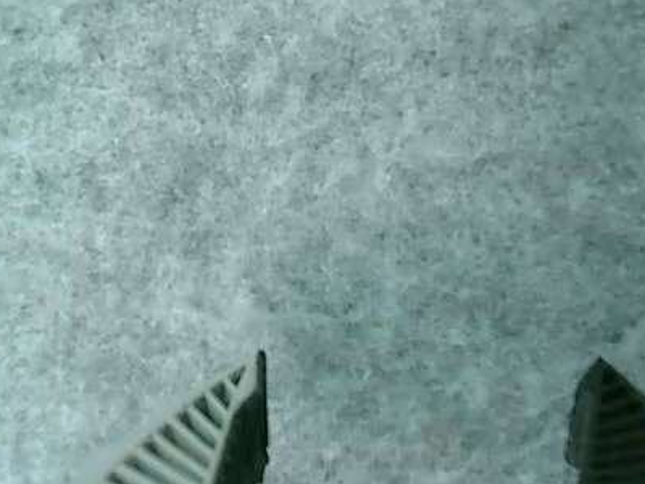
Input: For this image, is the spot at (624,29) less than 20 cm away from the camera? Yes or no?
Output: Yes
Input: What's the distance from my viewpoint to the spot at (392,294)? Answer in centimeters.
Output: 14.4 cm
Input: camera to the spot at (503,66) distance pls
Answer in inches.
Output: 5.7 in
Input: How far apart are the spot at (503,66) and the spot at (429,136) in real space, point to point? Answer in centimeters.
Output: 2.0 cm
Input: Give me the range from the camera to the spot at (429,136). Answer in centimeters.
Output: 14.5 cm
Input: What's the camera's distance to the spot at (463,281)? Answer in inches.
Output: 5.6 in
